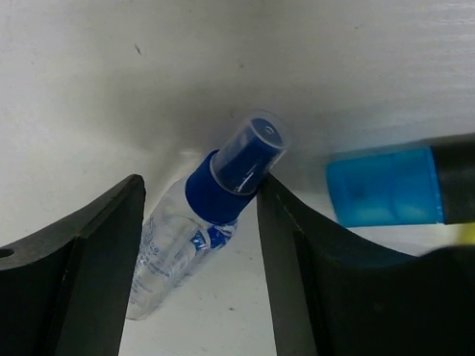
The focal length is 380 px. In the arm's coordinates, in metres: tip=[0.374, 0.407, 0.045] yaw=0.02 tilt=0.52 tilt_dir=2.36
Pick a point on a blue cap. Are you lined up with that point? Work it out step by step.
Blue cap: pixel (391, 189)
Spot straight below the gripper: (200, 180)
Offset right in the picture ~ 0.066 m
Offset up in the picture ~ 0.019 m (measured parallel to the ground, though from here the point appears below the landing spot)
Picture right, in the arm's axes = (cos(yaw), sin(yaw)) = (cos(0.02), sin(0.02)) = (1.000, 0.020)
Picture up, in the arm's axes = (-sin(yaw), cos(yaw)) = (-0.020, 1.000)
Move = offset right * picture right + offset up * picture up = 0.066 * (1.000, 0.020) + 0.019 * (-0.020, 1.000) = (0.066, 0.020) m
New position = tip + move = (0.374, 0.407) + (0.066, 0.020) = (0.440, 0.427) m
Length of the move = sqrt(0.066**2 + 0.020**2) = 0.069 m
Lined up (within 0.02 m)? 0.069 >= 0.02, so no
